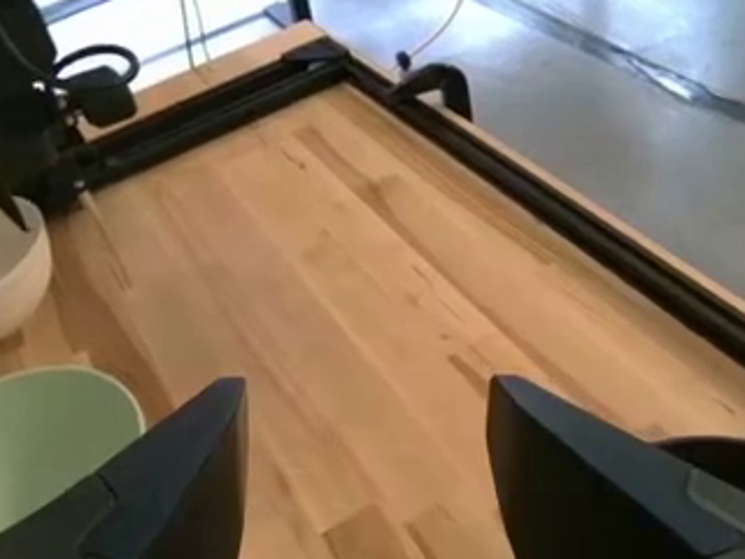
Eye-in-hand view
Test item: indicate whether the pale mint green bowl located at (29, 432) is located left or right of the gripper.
left
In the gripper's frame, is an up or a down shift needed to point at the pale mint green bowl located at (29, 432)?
down
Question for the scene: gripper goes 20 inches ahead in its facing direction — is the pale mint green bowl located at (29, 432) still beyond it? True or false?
false
